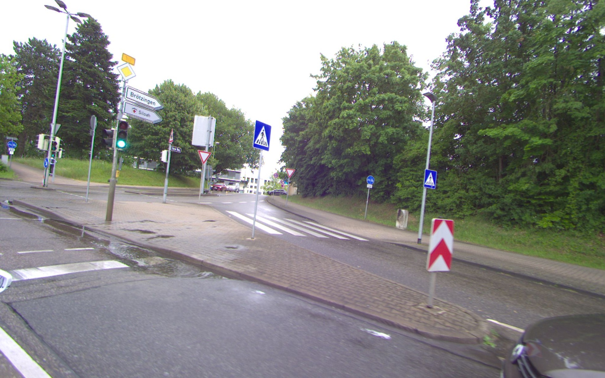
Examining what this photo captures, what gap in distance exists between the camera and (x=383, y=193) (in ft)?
81.8

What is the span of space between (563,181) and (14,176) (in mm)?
40107

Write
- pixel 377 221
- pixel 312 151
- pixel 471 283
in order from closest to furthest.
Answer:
pixel 471 283 < pixel 377 221 < pixel 312 151

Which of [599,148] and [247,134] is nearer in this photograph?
[599,148]

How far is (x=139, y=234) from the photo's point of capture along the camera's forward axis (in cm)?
794

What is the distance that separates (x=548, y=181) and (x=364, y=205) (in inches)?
516

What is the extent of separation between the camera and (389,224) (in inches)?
793

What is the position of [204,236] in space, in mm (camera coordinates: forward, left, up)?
(8708, 2785, -1057)

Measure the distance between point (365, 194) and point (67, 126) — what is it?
38387 millimetres

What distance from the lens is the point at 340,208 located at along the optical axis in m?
29.0

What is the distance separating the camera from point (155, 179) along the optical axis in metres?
41.9

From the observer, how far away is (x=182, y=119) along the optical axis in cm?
4773

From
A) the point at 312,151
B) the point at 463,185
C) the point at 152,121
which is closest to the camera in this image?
the point at 152,121

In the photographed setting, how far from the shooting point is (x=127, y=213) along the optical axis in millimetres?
11664

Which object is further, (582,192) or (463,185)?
(463,185)

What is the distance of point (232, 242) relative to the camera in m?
8.28

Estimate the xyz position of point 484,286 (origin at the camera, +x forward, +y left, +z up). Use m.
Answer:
(7.26, -4.22, -2.00)

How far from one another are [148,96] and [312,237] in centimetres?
725

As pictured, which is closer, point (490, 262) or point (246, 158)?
point (490, 262)

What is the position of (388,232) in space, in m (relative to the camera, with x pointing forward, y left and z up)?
(16.51, -4.46, -1.80)

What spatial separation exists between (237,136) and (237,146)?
288 inches

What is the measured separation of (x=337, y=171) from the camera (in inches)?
1155

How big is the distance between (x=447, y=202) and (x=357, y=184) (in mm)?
13098
